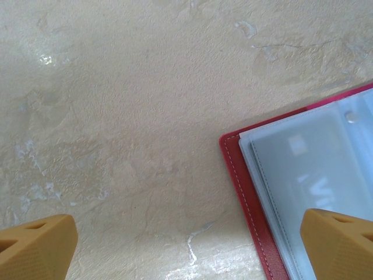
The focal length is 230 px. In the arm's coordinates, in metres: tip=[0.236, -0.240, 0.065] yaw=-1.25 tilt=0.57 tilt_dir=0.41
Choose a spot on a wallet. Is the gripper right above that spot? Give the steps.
Wallet: at (303, 169)
Where the gripper would land: (190, 201)
Offset right in the image ≈ 0.065 m
Offset up in the image ≈ 0.021 m
Image right, in the arm's axes = (cos(yaw), sin(yaw)) = (cos(-1.25), sin(-1.25)) = (0.315, -0.949)
Image up, in the arm's axes = (-sin(yaw), cos(yaw)) = (0.949, 0.315)
Move = offset right × image right + offset up × image up = 0.065 × (0.315, -0.949) + 0.021 × (0.949, 0.315) = (0.040, -0.055) m
New position = tip + move = (0.236, -0.240) + (0.040, -0.055) = (0.276, -0.295) m
Length of the move = √(0.040² + (-0.055)²) = 0.068 m
Lined up (within 0.02 m)? 0.068 ≥ 0.02, so no
